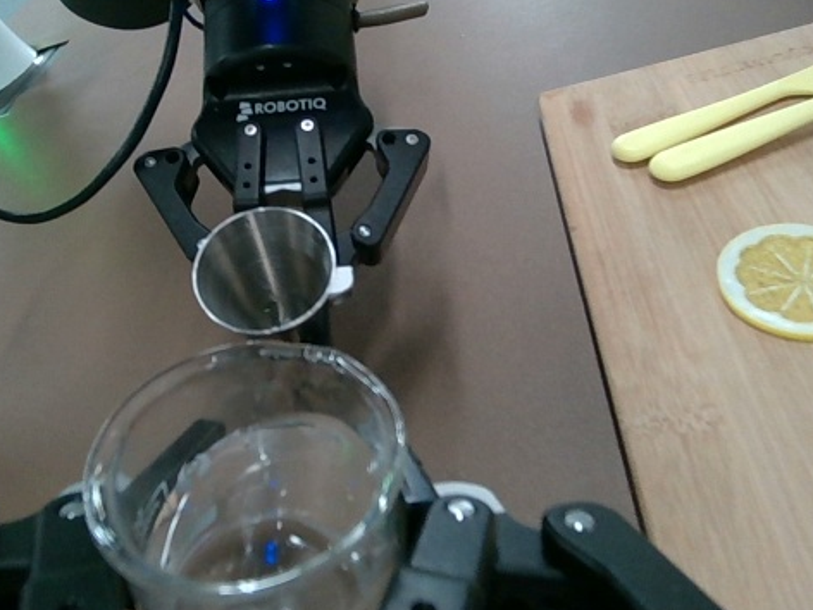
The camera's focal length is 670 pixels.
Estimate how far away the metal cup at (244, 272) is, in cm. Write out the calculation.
Physical size ~ 4.9 cm
Edge pixels: (192, 272), (335, 272)
Size in pixels = 335 - 192 = 143 px
Depth = focal length * physical size / size in pixels = 670 * 4.9 / 143 = 23.0 cm
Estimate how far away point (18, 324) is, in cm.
48.6
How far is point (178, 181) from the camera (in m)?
0.282
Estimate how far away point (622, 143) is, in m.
0.354
